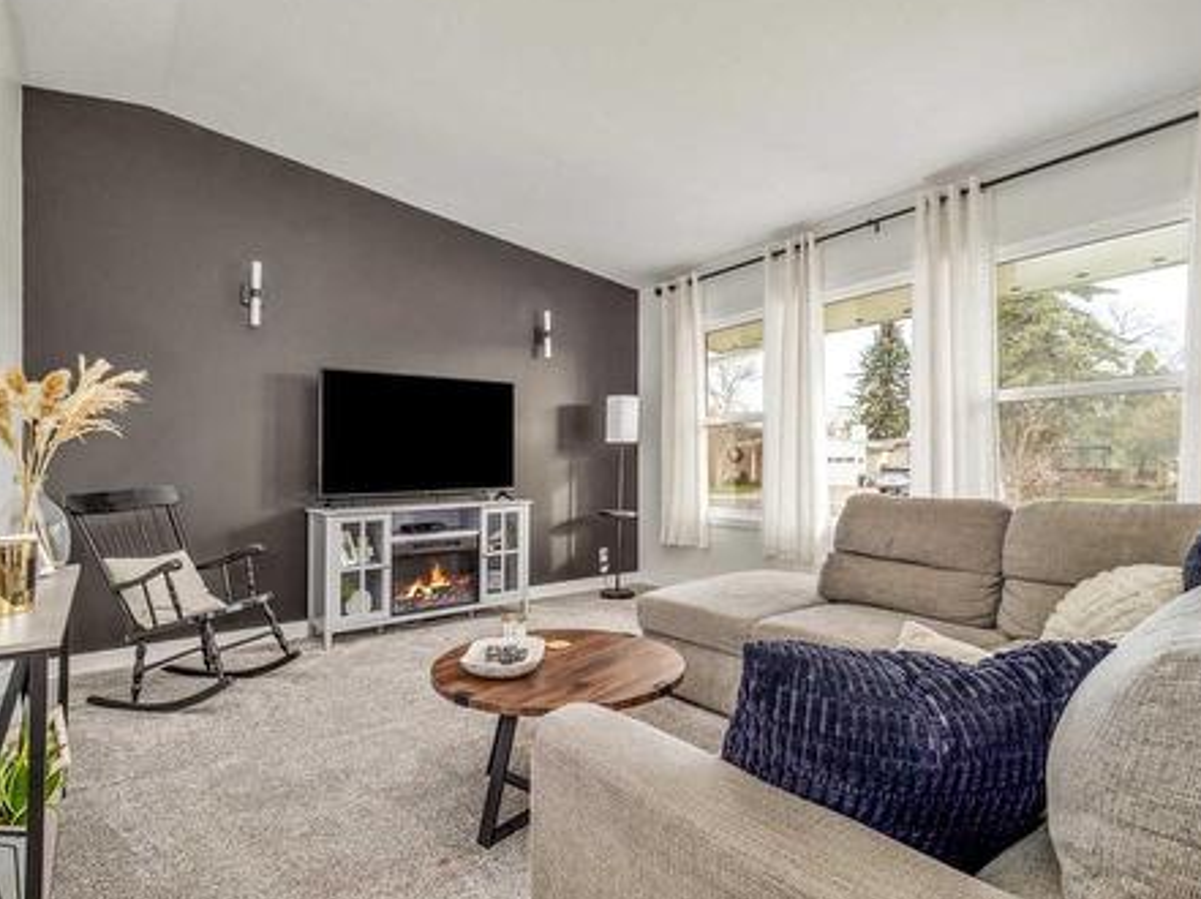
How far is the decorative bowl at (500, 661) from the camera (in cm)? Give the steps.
Endpoints: (460, 659), (545, 655)
True size ≈ 25.5 cm
Size in pixels = √((545 − 460)² + (659 − 655)²) = 85 px
Focal length ≈ 680 px
Depth = focal length × true size ÷ size in pixels = 680 × 25.5 ÷ 85 = 204.0 cm
